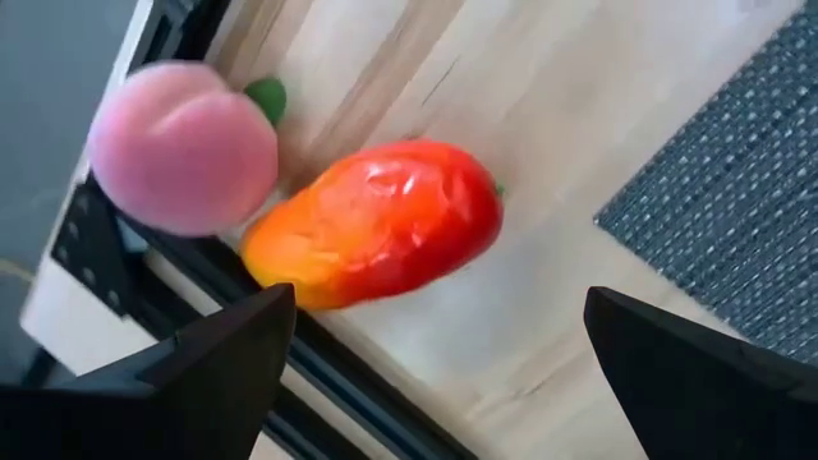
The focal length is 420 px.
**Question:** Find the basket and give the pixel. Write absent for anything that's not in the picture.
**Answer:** absent

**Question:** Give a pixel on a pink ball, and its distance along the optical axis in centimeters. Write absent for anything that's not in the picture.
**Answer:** x=185, y=146, 15.9cm

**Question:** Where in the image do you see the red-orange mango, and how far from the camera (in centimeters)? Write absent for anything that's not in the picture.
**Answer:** x=377, y=224, 15.0cm

